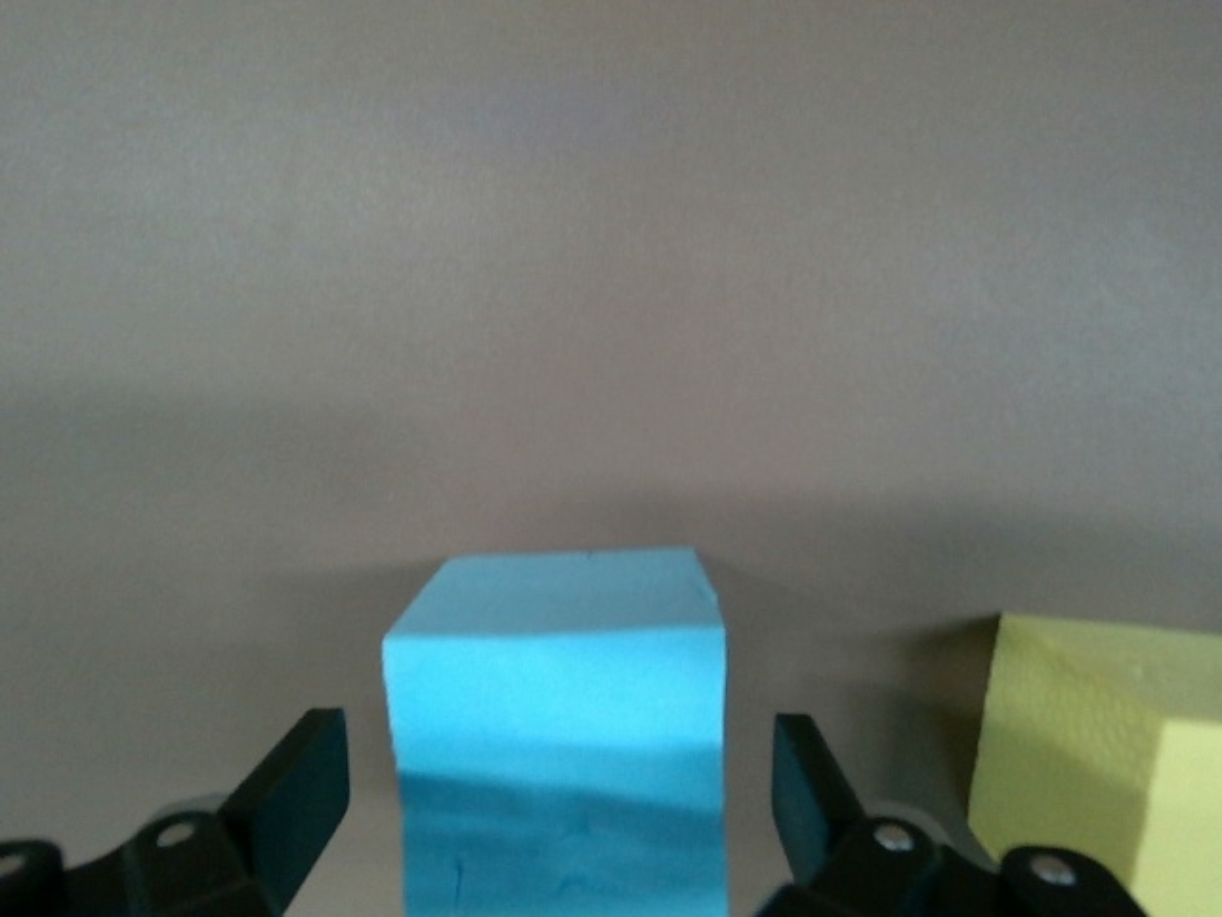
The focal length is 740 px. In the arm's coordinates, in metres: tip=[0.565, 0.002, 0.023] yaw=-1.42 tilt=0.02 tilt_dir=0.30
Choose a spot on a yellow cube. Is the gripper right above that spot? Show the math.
Yellow cube: pixel (1108, 736)
Spot straight below the gripper: (566, 730)
Gap right in the image ≈ 0.112 m
Gap up in the image ≈ 0.002 m
Image right, in the arm's axes = (cos(yaw), sin(yaw)) = (cos(-1.42), sin(-1.42)) = (0.150, -0.989)
Image up, in the arm's axes = (-sin(yaw), cos(yaw)) = (0.989, 0.150)
Move = gap right · image right + gap up · image up = 0.112 · (0.150, -0.989) + 0.002 · (0.989, 0.150) = (0.019, -0.110) m
Target = tip + move = (0.565, 0.002) + (0.019, -0.110) = (0.584, -0.108) m
Distance to move = √(0.019² + (-0.110)²) = 0.112 m
Lined up (within 0.02 m)? 0.112 ≥ 0.02, so no
